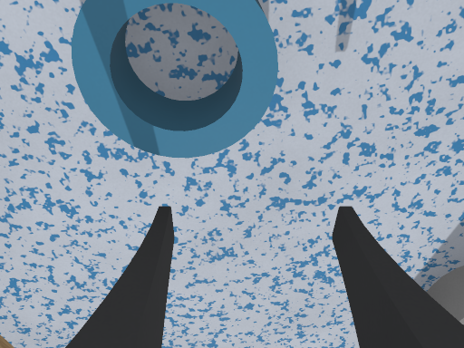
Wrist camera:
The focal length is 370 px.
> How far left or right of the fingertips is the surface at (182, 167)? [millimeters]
left by 24
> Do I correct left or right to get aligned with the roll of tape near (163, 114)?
left
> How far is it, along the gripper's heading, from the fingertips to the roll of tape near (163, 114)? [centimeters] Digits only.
0.8
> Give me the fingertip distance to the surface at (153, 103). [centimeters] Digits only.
4.8
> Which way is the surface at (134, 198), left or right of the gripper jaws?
left
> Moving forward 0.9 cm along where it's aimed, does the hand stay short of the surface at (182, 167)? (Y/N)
Y.
